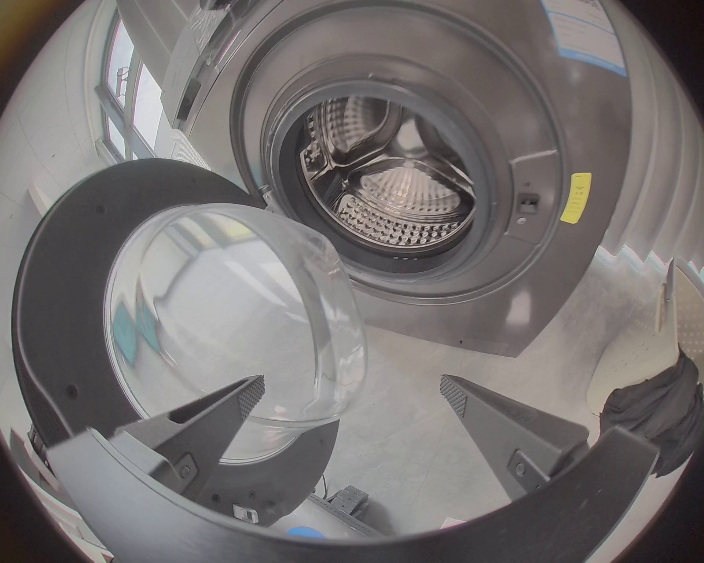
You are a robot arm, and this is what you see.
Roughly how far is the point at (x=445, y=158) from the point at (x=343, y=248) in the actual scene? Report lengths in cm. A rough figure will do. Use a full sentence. The segment joining the point at (x=445, y=158) and the point at (x=343, y=248) has a length of 32 cm.
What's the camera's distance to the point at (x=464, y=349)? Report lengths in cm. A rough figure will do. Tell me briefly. The point at (x=464, y=349) is at a depth of 49 cm.
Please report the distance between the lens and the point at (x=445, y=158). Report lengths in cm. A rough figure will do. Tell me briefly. The point at (x=445, y=158) is at a depth of 37 cm.
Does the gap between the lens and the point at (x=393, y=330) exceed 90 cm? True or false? false
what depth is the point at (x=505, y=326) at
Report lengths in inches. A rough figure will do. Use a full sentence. From the lens, the point at (x=505, y=326) is about 12 in away.
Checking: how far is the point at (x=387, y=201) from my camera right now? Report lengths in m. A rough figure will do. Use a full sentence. From where the picture was taken, the point at (x=387, y=201) is about 0.54 m away.
